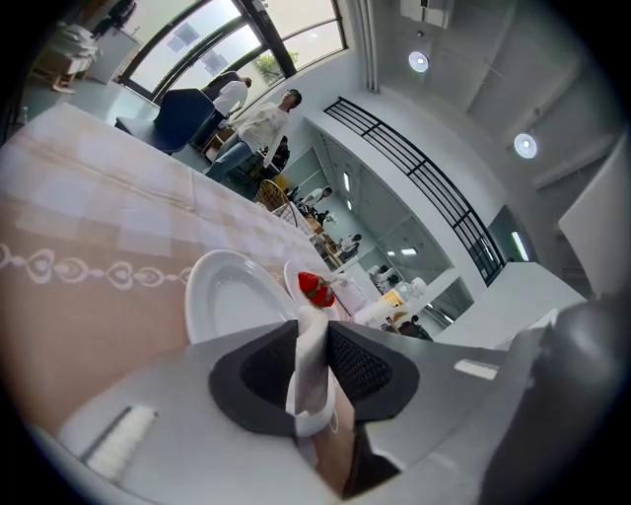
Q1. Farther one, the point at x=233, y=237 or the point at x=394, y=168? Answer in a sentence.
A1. The point at x=394, y=168 is farther.

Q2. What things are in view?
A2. A table with a checked cloth, white plates, a red object, a black gripper, chairs, people, large windows and ceiling lights are in view.

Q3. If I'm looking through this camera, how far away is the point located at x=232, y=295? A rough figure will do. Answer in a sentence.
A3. The camera is 0.1 metres from the point located at x=232, y=295.

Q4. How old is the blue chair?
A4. Can't tell from a photo.

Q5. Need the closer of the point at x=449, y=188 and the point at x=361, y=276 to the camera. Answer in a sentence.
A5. The point at x=361, y=276 is in front.

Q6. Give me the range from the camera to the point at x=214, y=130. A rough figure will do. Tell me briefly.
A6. 1.8 metres, roughly.

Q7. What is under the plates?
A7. The plates are on a table covered with a checked cloth.

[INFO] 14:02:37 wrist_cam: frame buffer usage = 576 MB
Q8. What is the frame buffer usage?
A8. The frame buffer usage is 576 MB.

